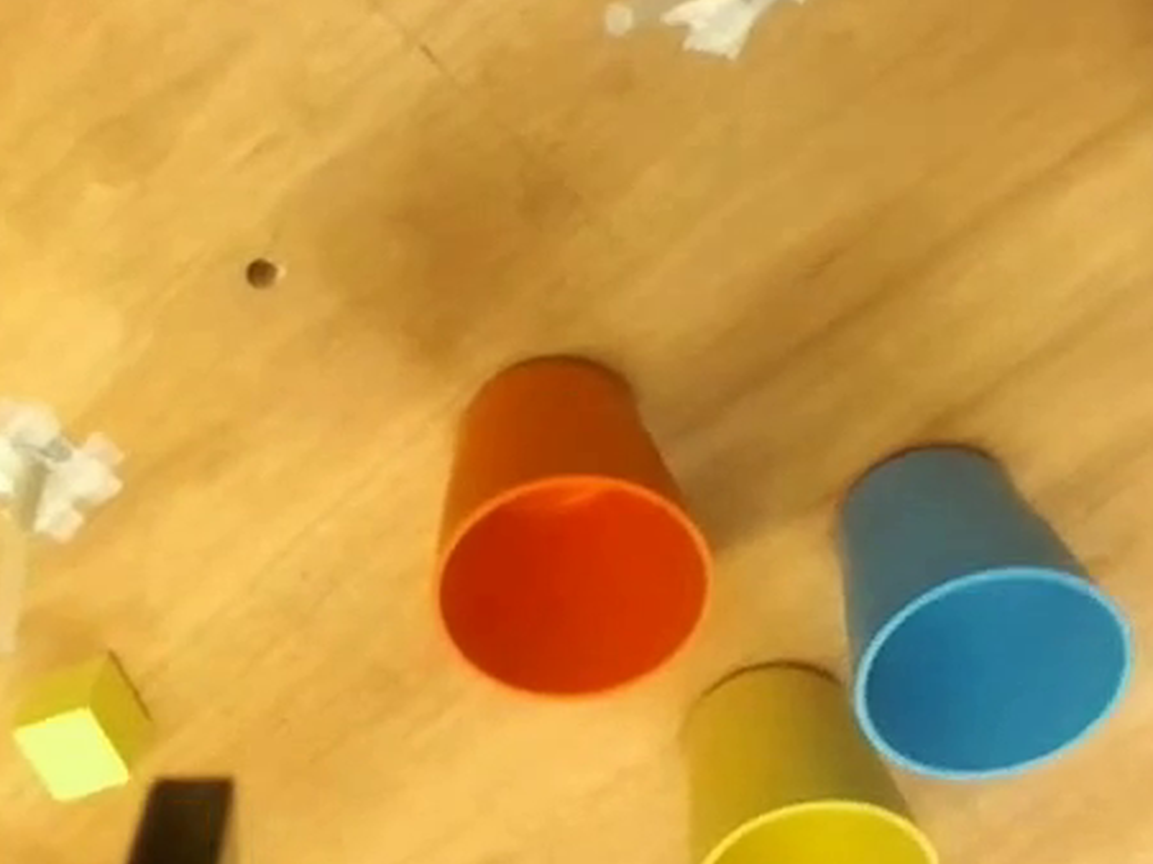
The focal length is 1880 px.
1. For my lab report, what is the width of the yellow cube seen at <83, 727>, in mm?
Roughly 42 millimeters
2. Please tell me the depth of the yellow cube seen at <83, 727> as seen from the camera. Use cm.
Roughly 61.4 centimeters
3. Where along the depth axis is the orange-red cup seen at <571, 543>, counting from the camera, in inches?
Roughly 22.3 inches
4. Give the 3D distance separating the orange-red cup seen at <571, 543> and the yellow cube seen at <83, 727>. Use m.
Roughly 0.172 meters
